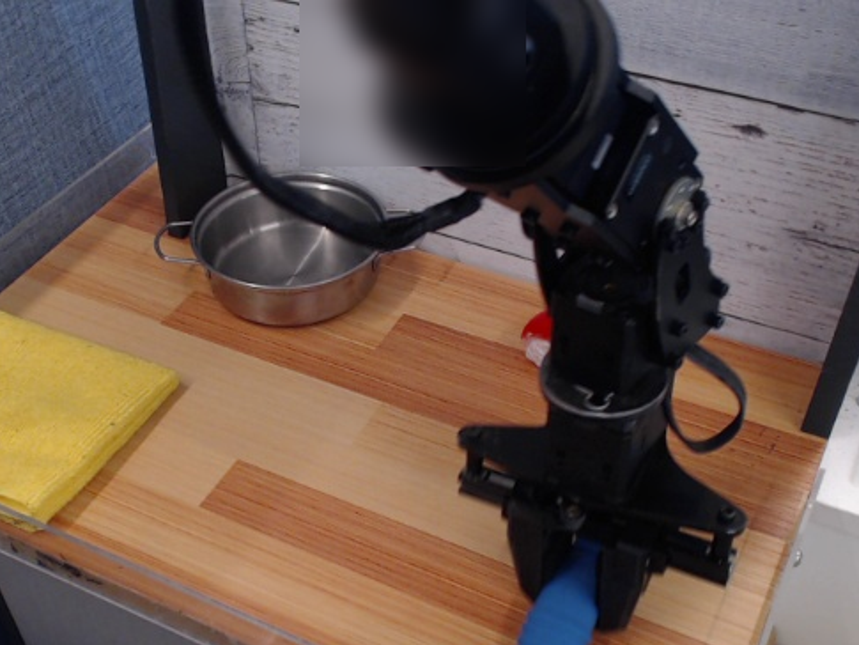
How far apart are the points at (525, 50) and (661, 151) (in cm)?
7.5
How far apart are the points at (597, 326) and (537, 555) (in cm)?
10.7
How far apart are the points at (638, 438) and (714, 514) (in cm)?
3.6
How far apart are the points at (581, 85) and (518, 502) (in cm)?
19.4
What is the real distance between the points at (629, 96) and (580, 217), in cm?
3.2
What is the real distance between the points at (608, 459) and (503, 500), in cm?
5.9
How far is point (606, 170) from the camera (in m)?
0.266
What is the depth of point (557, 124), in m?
0.220
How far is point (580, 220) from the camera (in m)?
0.267
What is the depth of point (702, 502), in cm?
35.9
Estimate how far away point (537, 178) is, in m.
0.232
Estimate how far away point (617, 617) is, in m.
0.394
